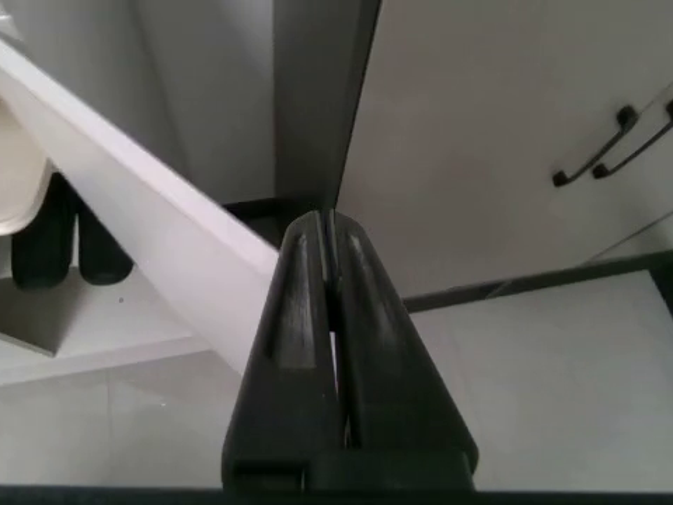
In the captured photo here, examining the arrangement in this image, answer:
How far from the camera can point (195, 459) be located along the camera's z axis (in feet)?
2.73

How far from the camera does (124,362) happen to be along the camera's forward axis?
882mm

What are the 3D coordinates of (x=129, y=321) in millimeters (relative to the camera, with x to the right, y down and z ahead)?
(-387, 130, 821)

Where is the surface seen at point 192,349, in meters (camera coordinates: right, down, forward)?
(-0.291, 0.197, 0.900)

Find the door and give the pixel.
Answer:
[126,197]

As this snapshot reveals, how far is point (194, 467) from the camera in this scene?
2.711 ft

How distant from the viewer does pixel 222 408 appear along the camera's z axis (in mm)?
873

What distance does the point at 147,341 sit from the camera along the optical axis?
81.7 centimetres

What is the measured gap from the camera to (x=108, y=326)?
0.81 m

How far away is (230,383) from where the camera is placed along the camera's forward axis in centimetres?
89.4

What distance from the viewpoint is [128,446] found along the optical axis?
824 mm
